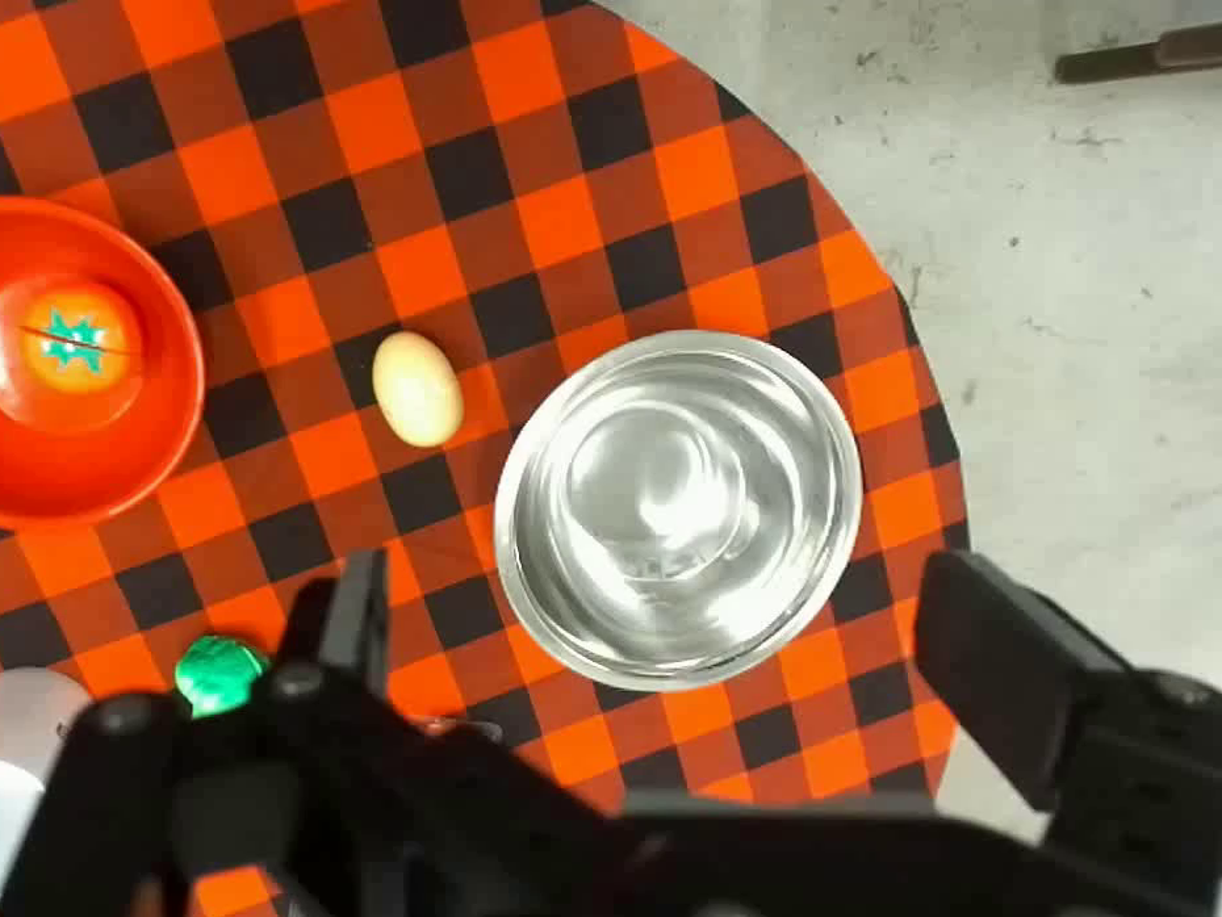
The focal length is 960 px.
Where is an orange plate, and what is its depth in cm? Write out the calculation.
Location: (20, 474)
Edge pixels: (11, 197), (42, 524)
Apparent size = sqrt((42 - 11)^2 + (524 - 197)^2) = 328 px
True size ≈ 16.0 cm
Distance = focal length * true size / apparent size = 960 * 16.0 / 328 = 46.8 cm
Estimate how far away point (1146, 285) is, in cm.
123.3
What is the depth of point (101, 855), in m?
0.087
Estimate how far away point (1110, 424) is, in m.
1.283
